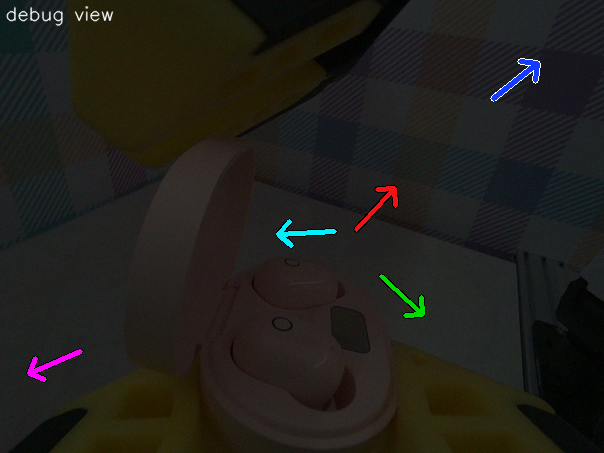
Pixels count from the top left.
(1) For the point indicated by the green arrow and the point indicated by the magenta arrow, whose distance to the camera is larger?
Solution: point indicated by the green arrow
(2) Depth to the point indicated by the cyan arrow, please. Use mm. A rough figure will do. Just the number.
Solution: 656
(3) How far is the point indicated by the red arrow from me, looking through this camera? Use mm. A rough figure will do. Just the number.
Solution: 764
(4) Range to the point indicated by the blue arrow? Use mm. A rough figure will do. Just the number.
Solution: 576
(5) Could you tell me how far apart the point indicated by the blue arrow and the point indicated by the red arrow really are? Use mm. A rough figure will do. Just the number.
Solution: 313
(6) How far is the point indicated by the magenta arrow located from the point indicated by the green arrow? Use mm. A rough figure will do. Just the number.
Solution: 473
